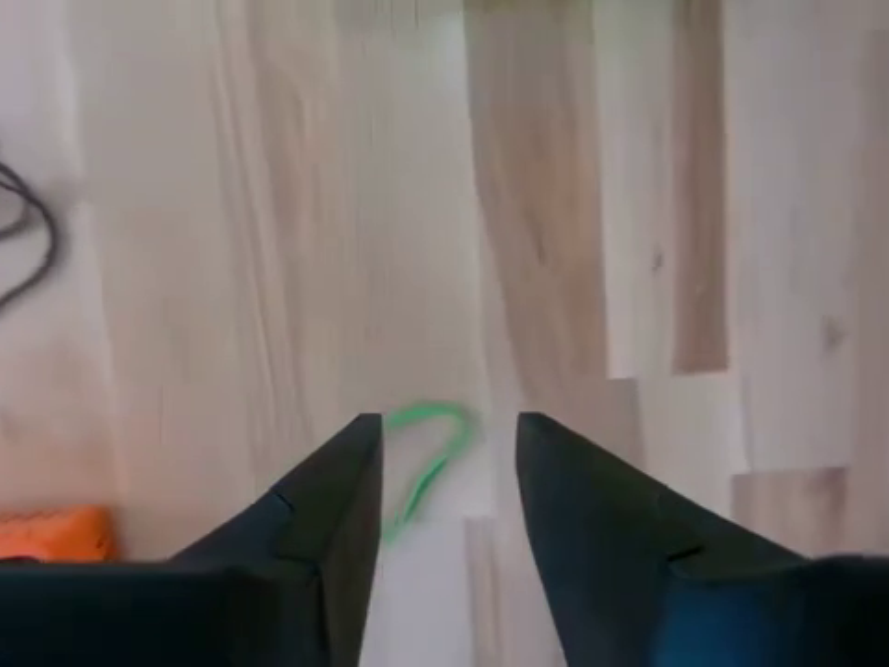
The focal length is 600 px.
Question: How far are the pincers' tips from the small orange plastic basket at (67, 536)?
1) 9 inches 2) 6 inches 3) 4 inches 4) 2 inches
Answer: 2

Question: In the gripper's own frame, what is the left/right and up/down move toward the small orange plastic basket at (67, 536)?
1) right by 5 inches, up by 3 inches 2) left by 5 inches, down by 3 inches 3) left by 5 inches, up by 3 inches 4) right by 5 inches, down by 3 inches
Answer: 2

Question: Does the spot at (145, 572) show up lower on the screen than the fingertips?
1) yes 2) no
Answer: 1

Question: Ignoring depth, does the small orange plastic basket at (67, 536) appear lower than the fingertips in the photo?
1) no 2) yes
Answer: 2

